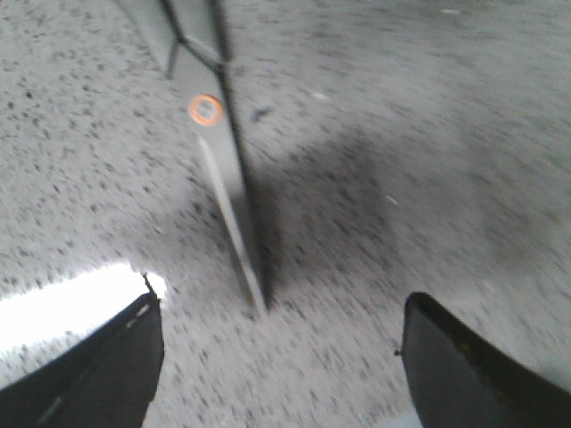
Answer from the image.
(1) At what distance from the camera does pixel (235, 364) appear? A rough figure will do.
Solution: 0.18 meters.
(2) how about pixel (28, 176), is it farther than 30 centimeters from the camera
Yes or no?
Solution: No
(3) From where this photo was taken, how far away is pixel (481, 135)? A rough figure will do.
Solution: Roughly 0.18 meters from the viewpoint.
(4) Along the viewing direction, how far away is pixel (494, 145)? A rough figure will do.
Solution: Around 0.18 meters.
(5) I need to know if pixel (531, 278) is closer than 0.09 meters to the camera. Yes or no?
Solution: No
